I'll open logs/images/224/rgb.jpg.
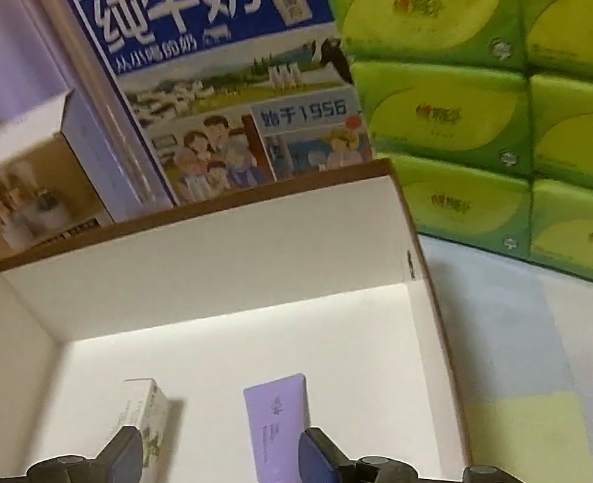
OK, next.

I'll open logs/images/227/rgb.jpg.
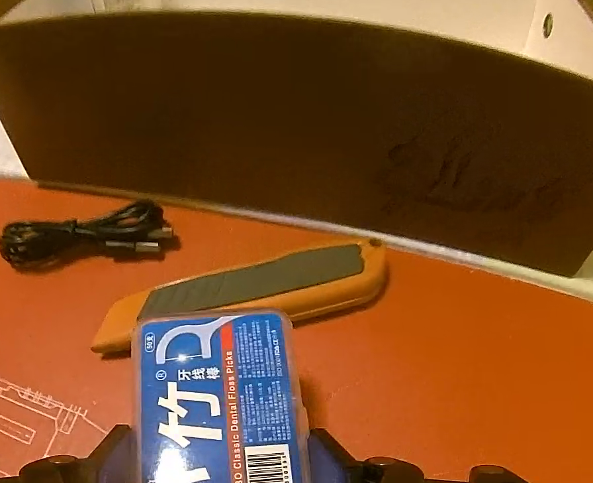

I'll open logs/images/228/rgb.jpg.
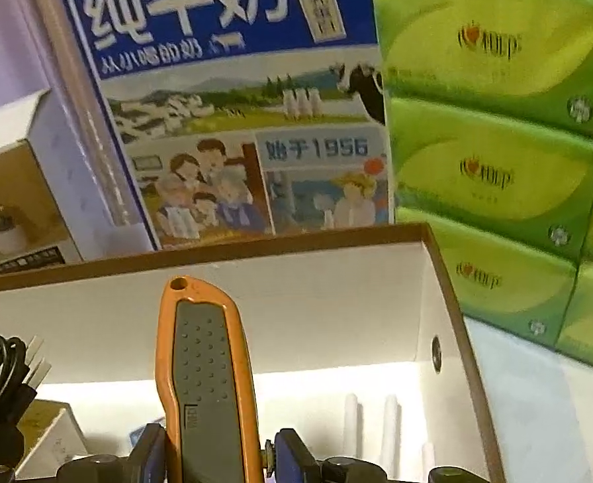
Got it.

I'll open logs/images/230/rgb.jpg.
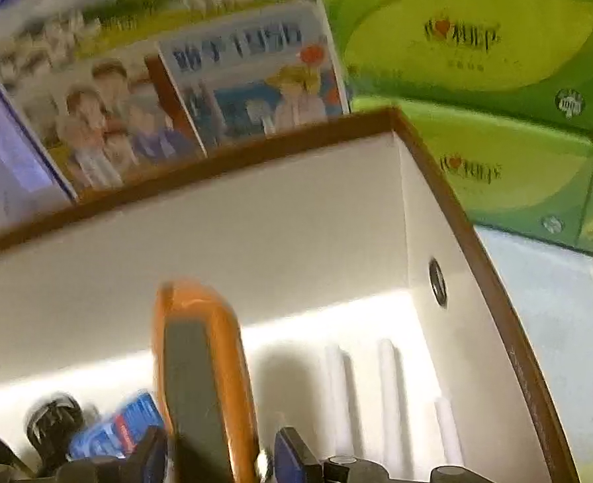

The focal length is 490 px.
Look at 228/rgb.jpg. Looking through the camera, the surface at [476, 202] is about 29.6 cm away.
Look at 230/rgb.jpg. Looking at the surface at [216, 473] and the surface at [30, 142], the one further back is the surface at [30, 142].
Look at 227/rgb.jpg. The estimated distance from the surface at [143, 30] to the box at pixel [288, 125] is 7.6 cm.
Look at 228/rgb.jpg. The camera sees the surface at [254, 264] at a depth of 27.6 cm.
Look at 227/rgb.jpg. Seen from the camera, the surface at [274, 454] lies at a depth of 12.1 cm.
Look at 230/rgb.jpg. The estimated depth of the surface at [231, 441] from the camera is 12.9 cm.
